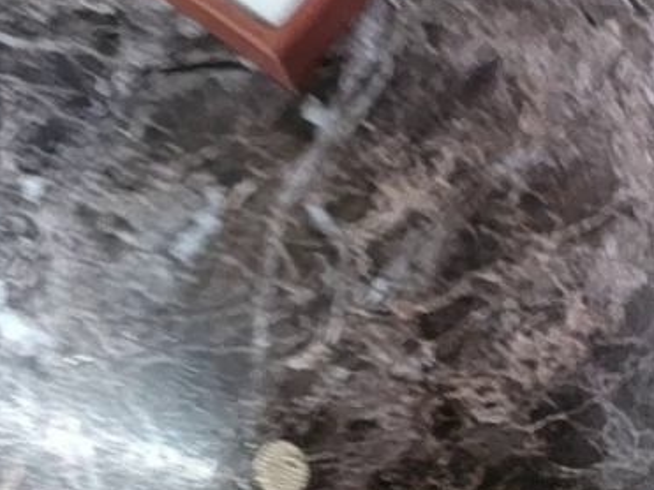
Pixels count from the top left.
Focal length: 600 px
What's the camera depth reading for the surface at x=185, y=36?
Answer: 11.2 centimetres
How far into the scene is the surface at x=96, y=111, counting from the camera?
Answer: 11.3 centimetres
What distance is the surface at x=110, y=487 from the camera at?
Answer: 11.5 centimetres
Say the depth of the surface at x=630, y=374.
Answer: 10.8 centimetres
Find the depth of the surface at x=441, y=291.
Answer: 11.0 centimetres
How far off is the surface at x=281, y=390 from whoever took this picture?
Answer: 11.2 centimetres
